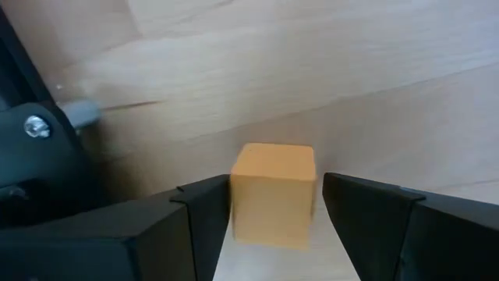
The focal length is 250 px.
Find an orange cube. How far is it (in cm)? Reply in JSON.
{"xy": [274, 191], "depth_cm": 9.1}
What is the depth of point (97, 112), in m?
0.13
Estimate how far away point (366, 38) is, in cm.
10.3
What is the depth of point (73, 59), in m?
0.12
